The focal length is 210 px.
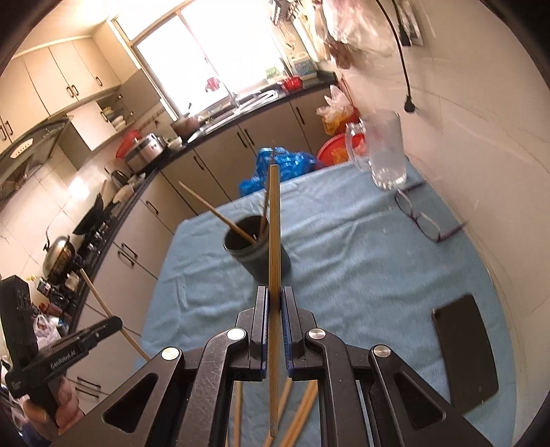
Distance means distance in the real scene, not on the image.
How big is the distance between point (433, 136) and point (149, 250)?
1491 mm

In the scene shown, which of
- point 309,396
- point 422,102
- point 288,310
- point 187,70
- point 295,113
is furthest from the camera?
point 187,70

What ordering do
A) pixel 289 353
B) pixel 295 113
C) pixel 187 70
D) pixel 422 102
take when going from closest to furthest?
pixel 289 353 → pixel 422 102 → pixel 295 113 → pixel 187 70

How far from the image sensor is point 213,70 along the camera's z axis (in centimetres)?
137.8

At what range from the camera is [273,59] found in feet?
4.27

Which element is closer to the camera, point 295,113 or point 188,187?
point 295,113

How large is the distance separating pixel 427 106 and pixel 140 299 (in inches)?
58.90

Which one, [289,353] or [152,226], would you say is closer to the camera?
[289,353]

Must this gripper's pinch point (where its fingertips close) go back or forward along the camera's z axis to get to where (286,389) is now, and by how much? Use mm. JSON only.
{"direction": "forward", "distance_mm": 103}

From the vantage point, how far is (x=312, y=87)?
1.04 m

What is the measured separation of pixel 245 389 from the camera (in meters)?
0.26

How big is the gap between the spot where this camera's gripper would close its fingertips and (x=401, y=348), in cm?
21.3

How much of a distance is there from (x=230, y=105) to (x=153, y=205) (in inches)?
42.36

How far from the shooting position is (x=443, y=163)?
1.319 feet

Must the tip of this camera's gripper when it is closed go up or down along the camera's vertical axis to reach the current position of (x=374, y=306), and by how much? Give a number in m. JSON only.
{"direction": "down", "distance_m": 0.062}

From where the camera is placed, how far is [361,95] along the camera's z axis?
771 millimetres

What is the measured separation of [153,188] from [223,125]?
674 millimetres

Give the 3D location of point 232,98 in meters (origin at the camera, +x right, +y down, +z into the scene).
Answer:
(-0.306, -1.103, 1.397)

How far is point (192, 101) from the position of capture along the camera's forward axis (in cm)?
145.3

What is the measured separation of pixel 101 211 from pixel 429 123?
1.69 metres

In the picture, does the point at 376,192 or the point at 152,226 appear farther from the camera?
the point at 152,226

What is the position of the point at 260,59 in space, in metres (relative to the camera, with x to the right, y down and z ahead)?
(-0.092, -1.530, 1.334)

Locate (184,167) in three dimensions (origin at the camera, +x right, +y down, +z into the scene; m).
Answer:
(-0.657, -0.532, 1.447)

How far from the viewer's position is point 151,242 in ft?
4.00

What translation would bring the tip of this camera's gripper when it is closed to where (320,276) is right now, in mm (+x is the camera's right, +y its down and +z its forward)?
(79, 28, 206)

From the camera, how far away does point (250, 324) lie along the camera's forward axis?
0.281 feet

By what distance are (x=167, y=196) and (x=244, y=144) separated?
71.3 centimetres
